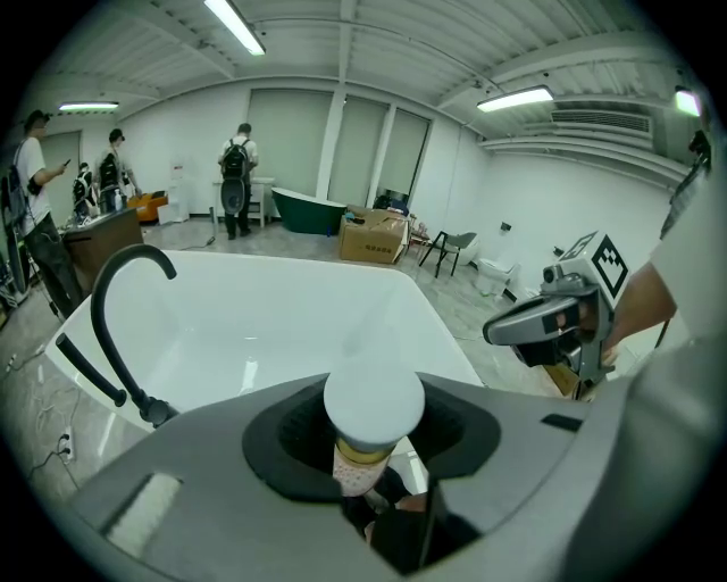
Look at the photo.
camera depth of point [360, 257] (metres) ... 2.24
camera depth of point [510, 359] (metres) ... 1.28
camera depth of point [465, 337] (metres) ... 1.46
